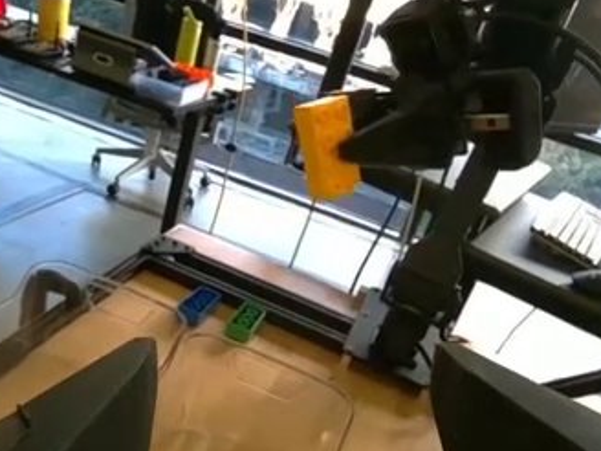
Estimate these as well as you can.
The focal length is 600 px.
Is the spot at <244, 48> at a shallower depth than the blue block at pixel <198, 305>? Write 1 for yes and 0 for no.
0
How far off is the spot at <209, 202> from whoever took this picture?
317.1 cm
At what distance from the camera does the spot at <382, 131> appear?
42.9 cm
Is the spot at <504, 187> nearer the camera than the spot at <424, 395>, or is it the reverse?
the spot at <424, 395>
